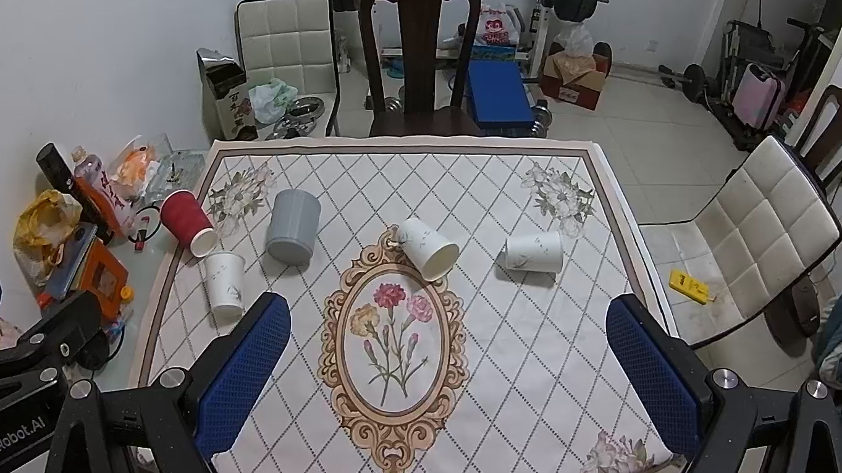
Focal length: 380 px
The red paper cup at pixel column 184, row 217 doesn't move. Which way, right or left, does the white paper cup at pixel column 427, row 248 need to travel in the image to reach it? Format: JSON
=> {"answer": "left"}
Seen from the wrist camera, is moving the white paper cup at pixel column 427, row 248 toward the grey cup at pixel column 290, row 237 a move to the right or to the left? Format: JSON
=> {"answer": "left"}
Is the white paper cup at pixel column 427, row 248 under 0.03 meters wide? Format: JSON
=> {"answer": false}
